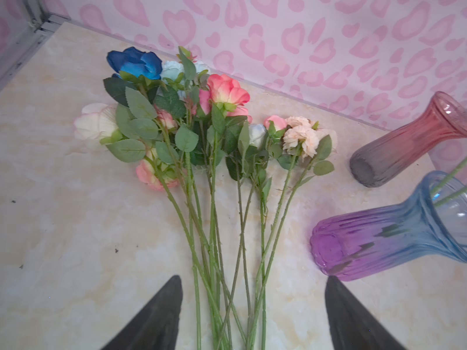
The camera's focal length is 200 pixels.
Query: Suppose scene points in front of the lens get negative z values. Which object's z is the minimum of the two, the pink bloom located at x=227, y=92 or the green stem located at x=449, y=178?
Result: the pink bloom
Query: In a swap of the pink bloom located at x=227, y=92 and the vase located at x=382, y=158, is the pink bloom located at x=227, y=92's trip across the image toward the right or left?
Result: right
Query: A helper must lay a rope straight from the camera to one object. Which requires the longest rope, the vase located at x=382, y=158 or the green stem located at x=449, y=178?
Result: the vase
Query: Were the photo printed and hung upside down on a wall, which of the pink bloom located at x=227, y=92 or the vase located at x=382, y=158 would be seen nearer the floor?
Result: the pink bloom
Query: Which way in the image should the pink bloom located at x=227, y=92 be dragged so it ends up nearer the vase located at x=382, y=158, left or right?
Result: right
